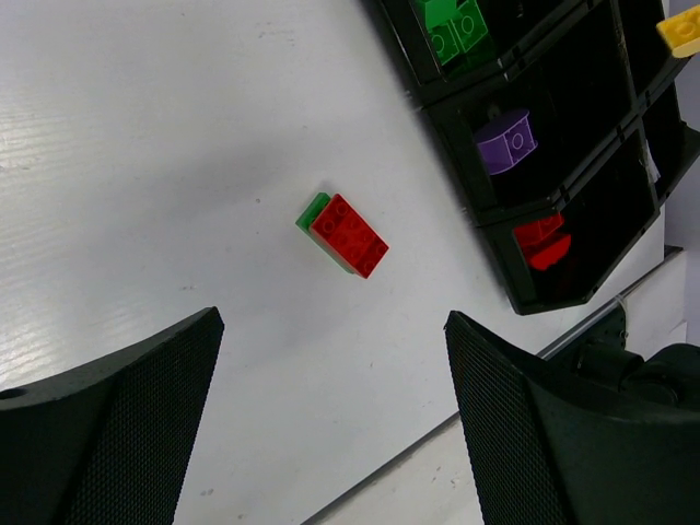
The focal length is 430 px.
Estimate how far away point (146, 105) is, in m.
0.256
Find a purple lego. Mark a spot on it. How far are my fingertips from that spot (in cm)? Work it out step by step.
Where the fingertips would meet: pixel (331, 316), depth ≈ 14.9 cm
Purple lego: pixel (504, 141), depth ≈ 36.0 cm
Forward = object depth − fingertip depth = 36.0 − 14.9 = 21.1 cm
Right of the fingertips ≈ 13.8 cm
Down from the fingertips ≈ -12.2 cm
Total distance = √(forward² + right² + down²) = √(21.1² + 13.8² + (-12.2)²) = 28.0 cm
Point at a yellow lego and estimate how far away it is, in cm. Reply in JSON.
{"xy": [676, 24], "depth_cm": 24.8}
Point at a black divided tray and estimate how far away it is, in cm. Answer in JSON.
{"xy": [592, 70], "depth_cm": 38.8}
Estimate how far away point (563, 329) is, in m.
0.542
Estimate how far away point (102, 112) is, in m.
0.245
